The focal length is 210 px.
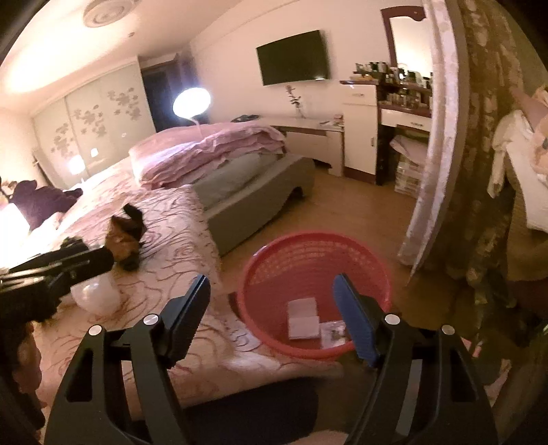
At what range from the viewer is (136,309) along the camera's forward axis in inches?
7.93

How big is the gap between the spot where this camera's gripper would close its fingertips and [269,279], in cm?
21.1

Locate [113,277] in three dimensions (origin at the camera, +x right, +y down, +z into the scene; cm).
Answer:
(-24.2, 8.0, 24.8)

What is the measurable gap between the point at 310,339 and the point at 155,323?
35.7 centimetres

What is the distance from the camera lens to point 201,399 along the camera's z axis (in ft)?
0.442

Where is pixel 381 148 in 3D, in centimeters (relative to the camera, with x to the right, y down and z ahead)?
(81.0, -56.7, 133.8)

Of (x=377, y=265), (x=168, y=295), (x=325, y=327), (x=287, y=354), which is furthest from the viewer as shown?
(x=325, y=327)

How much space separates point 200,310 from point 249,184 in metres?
1.102

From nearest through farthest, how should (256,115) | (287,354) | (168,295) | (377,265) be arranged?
(287,354) < (168,295) < (377,265) < (256,115)

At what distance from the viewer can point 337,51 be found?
4.444ft

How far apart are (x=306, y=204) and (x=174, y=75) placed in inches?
147.43

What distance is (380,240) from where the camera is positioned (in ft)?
3.407

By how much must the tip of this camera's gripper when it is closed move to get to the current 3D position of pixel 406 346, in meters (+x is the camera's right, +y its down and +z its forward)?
(0.046, 0.006, -0.076)

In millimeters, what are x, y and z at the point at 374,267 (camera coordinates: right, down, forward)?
(147, 61, 275)

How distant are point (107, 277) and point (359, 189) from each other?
1567 millimetres

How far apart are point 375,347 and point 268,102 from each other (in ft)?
9.129

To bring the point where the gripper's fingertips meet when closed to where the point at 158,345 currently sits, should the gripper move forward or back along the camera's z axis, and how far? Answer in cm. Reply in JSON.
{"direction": "back", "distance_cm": 6.9}

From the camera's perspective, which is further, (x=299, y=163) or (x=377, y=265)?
(x=299, y=163)

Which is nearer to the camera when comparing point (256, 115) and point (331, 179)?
point (331, 179)

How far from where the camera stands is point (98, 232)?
14.36 inches

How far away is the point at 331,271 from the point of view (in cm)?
35.6

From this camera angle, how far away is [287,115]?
2.253m

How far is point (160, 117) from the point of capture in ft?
10.412

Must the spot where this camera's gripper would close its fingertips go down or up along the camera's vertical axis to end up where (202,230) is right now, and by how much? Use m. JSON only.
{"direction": "up", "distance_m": 0.027}

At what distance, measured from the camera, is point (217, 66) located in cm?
256.0

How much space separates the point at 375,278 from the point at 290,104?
236.1 cm

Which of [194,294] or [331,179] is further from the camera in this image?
[331,179]
